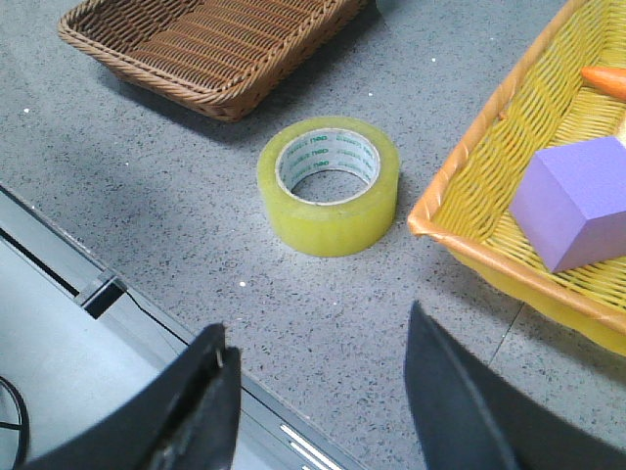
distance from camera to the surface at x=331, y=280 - 14.4 inches.
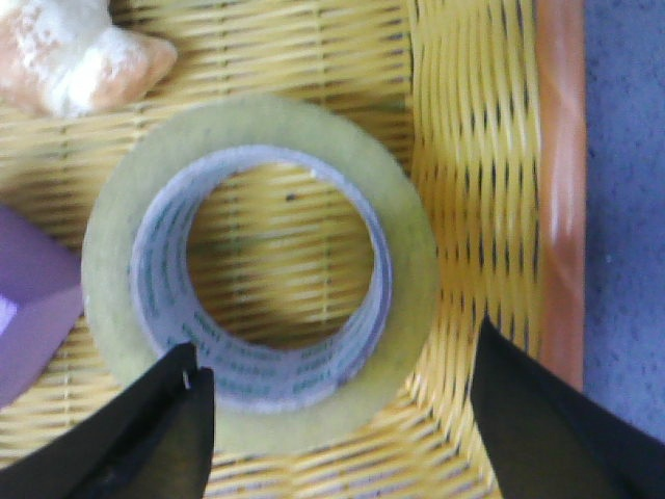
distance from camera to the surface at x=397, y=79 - 8.3 inches.
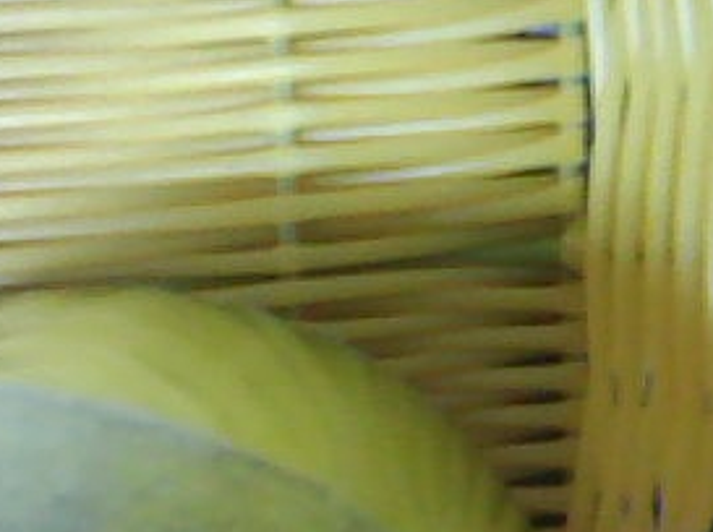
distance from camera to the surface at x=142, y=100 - 6.2 inches.
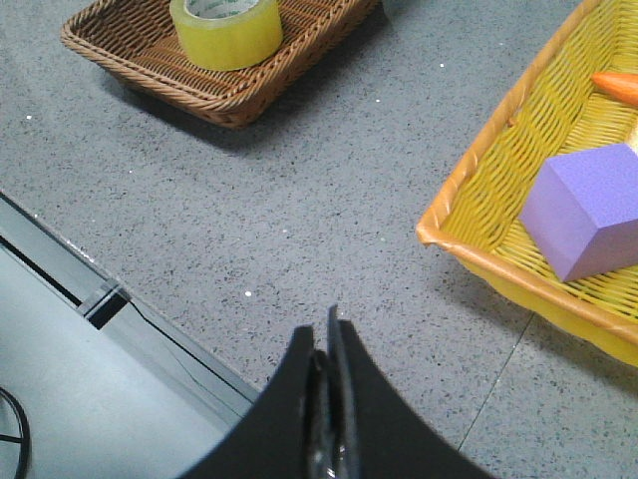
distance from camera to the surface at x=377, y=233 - 15.5 inches.
